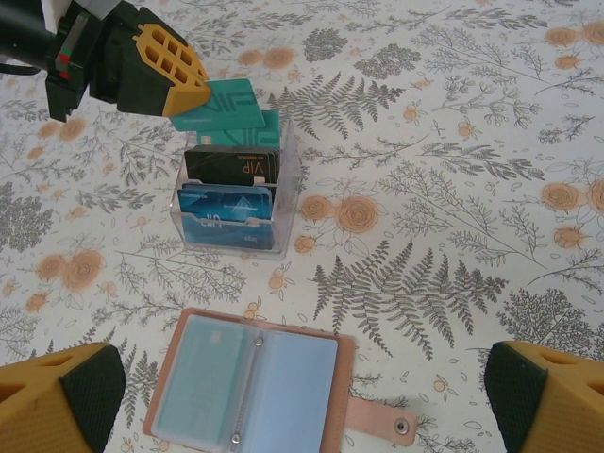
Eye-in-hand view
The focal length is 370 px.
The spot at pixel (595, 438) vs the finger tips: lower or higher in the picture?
lower
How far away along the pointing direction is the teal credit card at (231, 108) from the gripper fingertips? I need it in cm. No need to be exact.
roughly 26 centimetres
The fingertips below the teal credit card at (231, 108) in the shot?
yes
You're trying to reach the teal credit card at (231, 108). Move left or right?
left
